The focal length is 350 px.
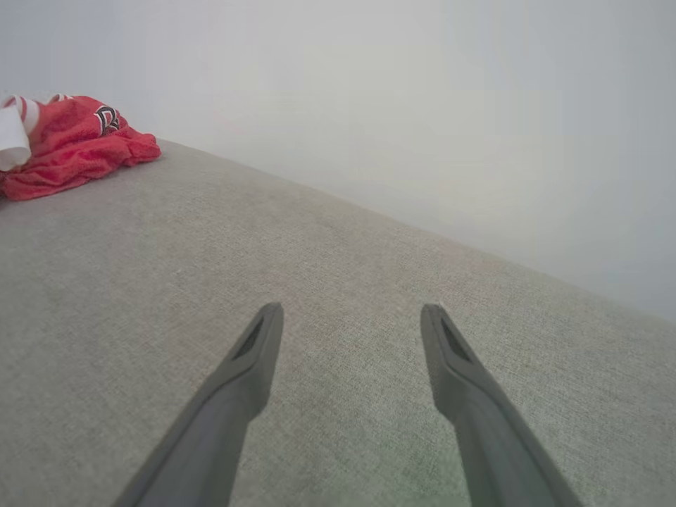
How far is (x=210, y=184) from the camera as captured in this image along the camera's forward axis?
0.349 metres

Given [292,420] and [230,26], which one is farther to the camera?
[230,26]

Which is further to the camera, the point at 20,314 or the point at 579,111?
the point at 579,111

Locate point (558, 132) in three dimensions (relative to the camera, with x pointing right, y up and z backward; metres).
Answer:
(0.219, 0.120, -0.336)

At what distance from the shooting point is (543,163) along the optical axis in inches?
14.02

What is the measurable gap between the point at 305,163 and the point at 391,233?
284 millimetres

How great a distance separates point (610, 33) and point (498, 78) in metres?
0.094

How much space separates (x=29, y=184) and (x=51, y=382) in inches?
8.77

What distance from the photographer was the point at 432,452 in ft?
0.480

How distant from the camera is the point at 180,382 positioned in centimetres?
16.7

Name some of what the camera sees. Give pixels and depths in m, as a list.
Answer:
- pale wall [496, 127]: 0.365 m

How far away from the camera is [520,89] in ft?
1.106

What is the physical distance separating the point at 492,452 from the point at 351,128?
449mm

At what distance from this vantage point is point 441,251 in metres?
0.279

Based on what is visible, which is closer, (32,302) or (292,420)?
(292,420)

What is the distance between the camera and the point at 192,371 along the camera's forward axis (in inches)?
6.79

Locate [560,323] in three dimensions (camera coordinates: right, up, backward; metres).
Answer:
(0.143, -0.045, -0.220)

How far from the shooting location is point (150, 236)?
0.265m
